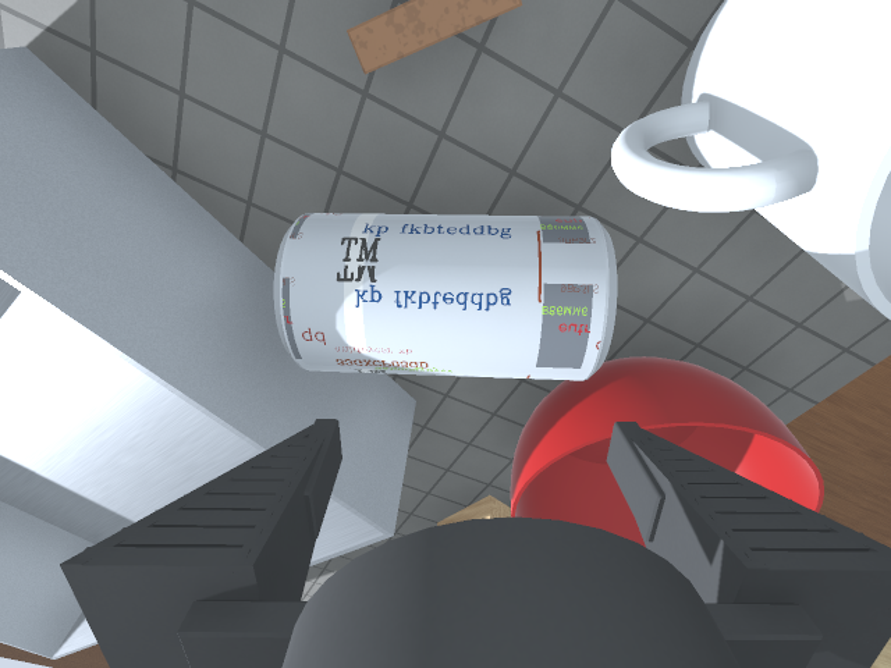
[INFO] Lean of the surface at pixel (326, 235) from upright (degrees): 18
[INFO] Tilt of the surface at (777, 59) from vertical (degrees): 1
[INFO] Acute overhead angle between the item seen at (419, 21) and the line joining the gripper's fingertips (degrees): 21
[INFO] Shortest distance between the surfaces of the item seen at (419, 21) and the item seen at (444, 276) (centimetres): 4.8
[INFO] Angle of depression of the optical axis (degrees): 53
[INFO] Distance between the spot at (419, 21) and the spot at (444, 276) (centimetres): 8.2
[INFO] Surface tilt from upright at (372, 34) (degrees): 90
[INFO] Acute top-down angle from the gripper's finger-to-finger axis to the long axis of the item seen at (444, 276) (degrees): 2
